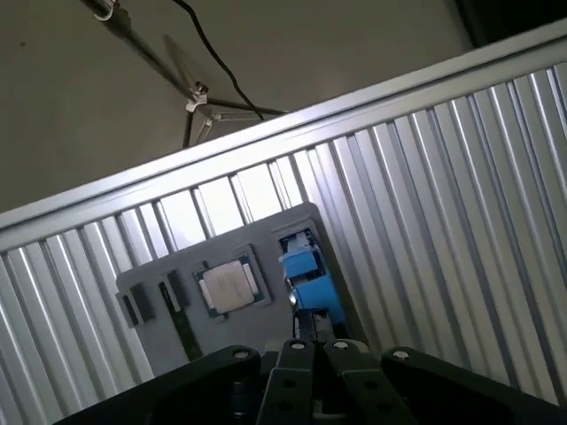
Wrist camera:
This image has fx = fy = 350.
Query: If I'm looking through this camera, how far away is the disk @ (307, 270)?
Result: 191 mm
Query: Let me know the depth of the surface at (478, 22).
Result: 1027 mm
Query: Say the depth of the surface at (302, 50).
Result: 1120 mm
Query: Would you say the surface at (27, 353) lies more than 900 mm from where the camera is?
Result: No
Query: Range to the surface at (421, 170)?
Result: 336 mm
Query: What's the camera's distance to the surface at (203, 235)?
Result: 336 mm
